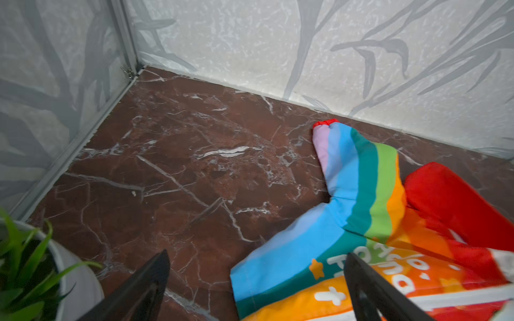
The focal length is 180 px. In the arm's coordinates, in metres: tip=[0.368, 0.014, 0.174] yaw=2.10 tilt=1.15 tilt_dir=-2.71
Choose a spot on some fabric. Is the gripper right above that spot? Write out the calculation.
Fabric: at (288, 280)
Going straight down, the gripper lands at: (224, 292)
Gap right in the image ≈ 0.080 m
Gap up in the image ≈ 0.012 m
Image right, in the arm's axes = (cos(yaw), sin(yaw)) = (cos(2.10), sin(2.10)) = (-0.505, 0.863)
Image up, in the arm's axes = (-sin(yaw), cos(yaw)) = (-0.863, -0.505)
Move = gap right × image right + gap up × image up = 0.080 × (-0.505, 0.863) + 0.012 × (-0.863, -0.505) = (-0.051, 0.063) m
Goal = tip + move = (0.368, 0.014) + (-0.051, 0.063) = (0.317, 0.077) m
Length of the move = √((-0.051)² + 0.063²) = 0.081 m
Lined up (within 0.02 m)? 0.081 ≥ 0.02, so no
